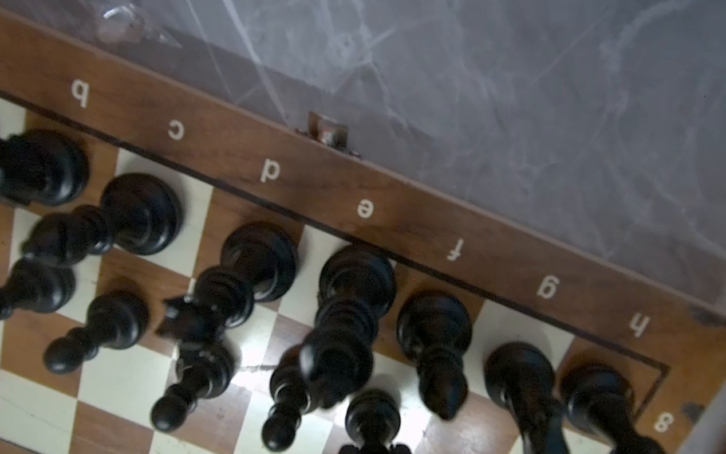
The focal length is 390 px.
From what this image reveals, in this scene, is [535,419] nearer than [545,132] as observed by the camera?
Yes

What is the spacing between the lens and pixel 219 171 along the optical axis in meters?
0.101

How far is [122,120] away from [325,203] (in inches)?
2.15

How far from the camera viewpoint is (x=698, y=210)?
0.105 m

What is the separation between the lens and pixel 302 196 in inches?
3.92

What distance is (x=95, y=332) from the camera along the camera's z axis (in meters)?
0.098

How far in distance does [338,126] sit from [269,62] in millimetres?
26

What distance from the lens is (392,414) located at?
0.105 m

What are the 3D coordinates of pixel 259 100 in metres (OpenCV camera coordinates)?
(-0.029, -0.033, 0.110)

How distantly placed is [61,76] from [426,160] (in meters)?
0.095

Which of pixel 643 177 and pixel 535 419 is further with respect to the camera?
pixel 643 177

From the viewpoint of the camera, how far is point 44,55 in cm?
9.9

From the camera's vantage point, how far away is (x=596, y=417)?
0.301ft

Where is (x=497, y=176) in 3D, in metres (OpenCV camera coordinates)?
(0.038, -0.013, 0.109)

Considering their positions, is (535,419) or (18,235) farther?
(18,235)

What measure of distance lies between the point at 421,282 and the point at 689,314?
0.069 m

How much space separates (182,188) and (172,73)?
3.1 cm

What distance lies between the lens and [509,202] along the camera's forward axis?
0.110 metres

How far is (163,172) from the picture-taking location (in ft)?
0.335

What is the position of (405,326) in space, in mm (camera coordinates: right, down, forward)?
(11, 24, 97)

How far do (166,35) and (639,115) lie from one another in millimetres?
128
